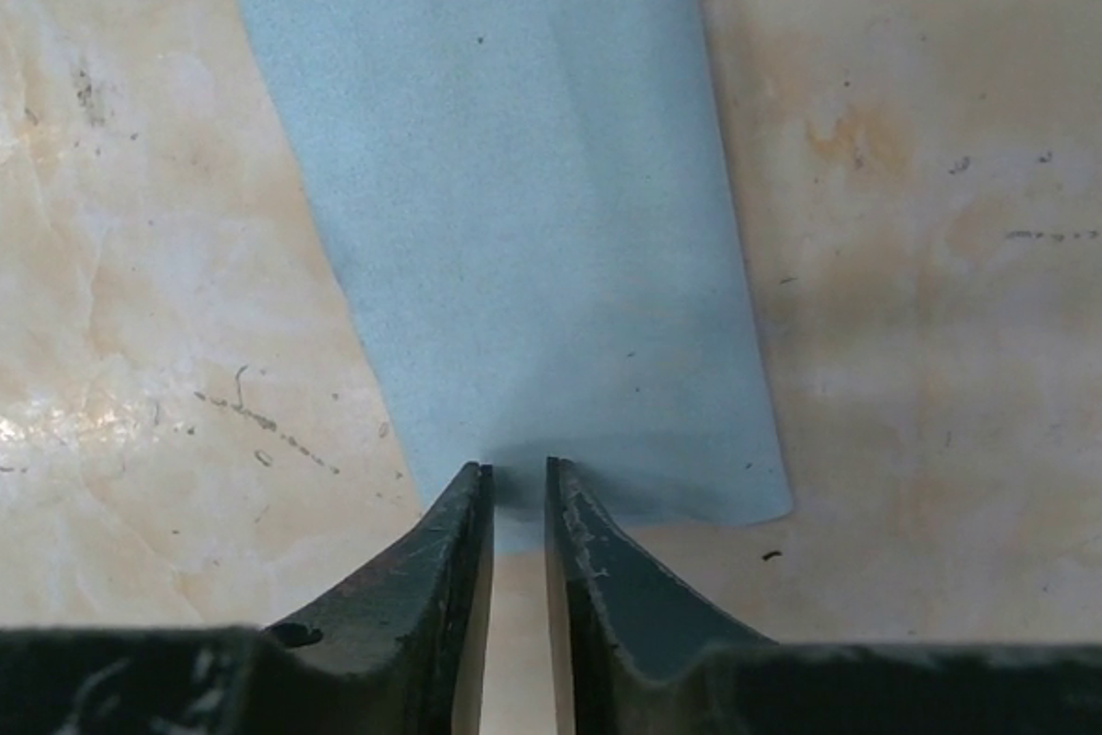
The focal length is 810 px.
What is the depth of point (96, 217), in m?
0.152
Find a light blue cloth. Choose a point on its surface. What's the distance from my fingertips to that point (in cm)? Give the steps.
Where the fingertips would meet: pixel (517, 479), depth: about 14.9 cm
Light blue cloth: pixel (482, 40), depth: about 12.9 cm
Forward = object depth - fingertip depth = 12.9 - 14.9 = -2.0 cm
Right of the fingertips: about -0.5 cm
Down from the fingertips: about -7.3 cm
Straight-line distance = sqrt(forward^2 + right^2 + down^2) = sqrt((-2.0)^2 + (-0.5)^2 + (-7.3)^2) = 7.6 cm
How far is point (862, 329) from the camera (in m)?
0.134
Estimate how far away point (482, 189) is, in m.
0.136
